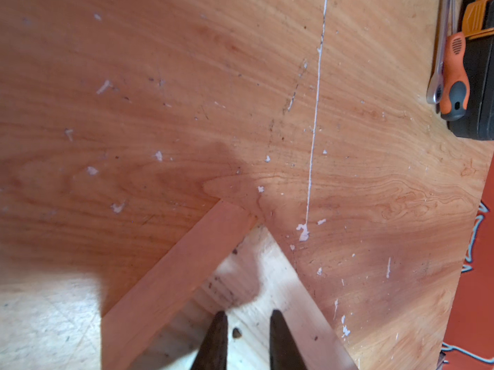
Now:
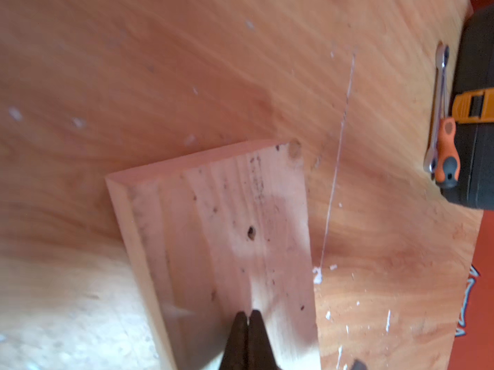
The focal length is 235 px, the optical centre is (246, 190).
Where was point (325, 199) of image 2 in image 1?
[305, 147]
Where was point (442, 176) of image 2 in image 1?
[449, 107]
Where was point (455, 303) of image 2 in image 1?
[462, 241]
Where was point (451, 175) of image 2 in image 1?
[459, 104]
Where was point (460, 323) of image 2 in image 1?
[467, 259]
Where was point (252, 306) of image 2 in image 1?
moved
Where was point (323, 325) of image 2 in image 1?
[314, 282]
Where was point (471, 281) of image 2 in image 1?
[479, 217]
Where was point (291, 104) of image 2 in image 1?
[246, 29]
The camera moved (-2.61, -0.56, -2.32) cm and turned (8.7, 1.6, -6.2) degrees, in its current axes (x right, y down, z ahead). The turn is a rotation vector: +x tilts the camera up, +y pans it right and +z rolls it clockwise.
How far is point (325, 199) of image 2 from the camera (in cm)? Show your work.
Same point in image 1: (305, 147)
Lens distortion: small
With the camera's turn undone = (305, 147) rotated by (-8.7, -1.6, 6.2) degrees = (300, 189)
Parallax in x = 300 − 325 = -25 px
Pixels from centre = 300 − 246 = 54 px
Depth = (focal length × move right − pixels from centre × move ahead) ÷ parallax = (235 × (-2.61) − 54 × (-2.32)) ÷ (-25) = (-613.35 − (-125.28)) ÷ (-25) = -488.07 ÷ (-25) = 19.5 cm
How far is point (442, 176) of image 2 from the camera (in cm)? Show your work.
Same point in image 1: (449, 107)
Lens distortion: small
With the camera's turn undone = (449, 107) rotated by (-8.7, -1.6, 6.2) degrees = (437, 167)
Parallax in y = 167 − 176 = -9 px, too small to triangulate
Depth by eye ≈ 30.2 cm
